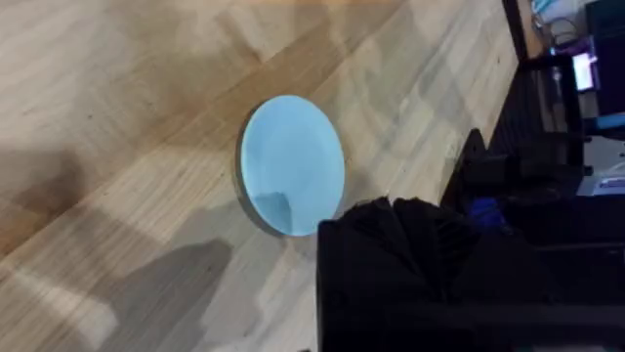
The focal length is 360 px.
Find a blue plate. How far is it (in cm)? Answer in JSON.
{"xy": [292, 163], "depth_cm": 29.0}
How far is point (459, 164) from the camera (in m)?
0.556
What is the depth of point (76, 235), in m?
0.182
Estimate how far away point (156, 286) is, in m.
0.209
